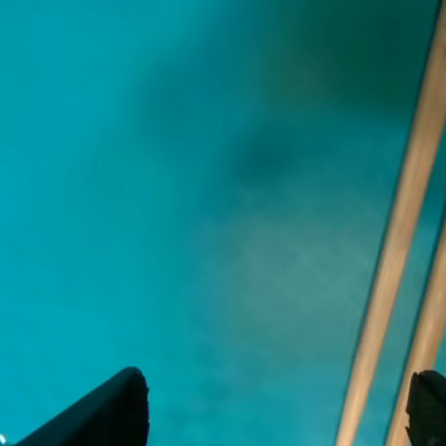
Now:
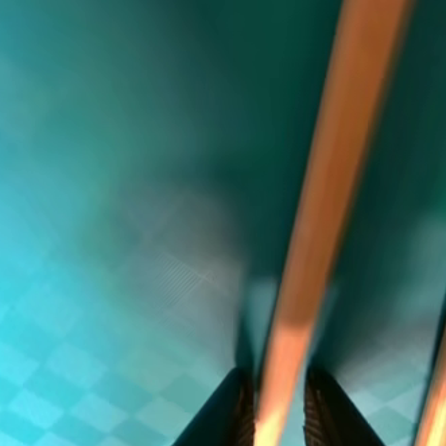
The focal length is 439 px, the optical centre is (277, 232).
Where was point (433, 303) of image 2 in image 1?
[420, 258]
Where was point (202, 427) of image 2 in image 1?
on the gripper
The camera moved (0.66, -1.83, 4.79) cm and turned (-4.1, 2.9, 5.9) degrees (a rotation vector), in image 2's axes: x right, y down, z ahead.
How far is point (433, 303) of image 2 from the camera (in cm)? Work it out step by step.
In image 1: (420, 258)
Lens distortion: small
Without the rotation = (420, 258) rotated by (4.1, -2.9, -5.9) degrees = (396, 213)
Shift in y = 213 - 303 = -90 px
Pixels from centre = 213 - 232 = -19 px
Depth = (focal length * move down - pixels from centre * move ahead) / shift = (439 * (-1.83) - (-19) * 4.79) / (-90) = (-803.37 - (-91.01)) / (-90) = -712.36 / (-90) = 7.9 cm
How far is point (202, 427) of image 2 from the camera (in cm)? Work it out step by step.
In image 1: it moves with the camera, so can't triangulate
Depth by eye ~ 6.7 cm
